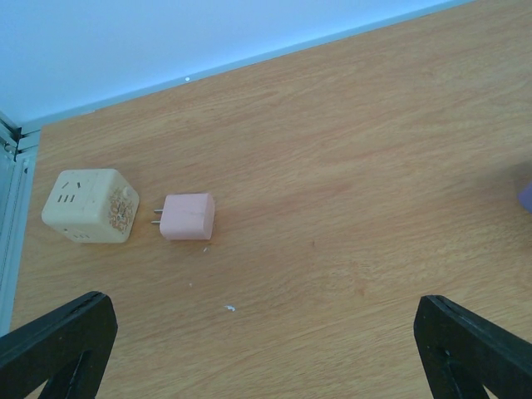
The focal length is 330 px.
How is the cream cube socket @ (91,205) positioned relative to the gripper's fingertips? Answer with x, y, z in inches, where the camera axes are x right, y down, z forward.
(-5.8, -1.0, 7.2)

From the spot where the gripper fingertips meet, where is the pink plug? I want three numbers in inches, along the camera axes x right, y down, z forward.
(-2.7, -0.6, 7.8)

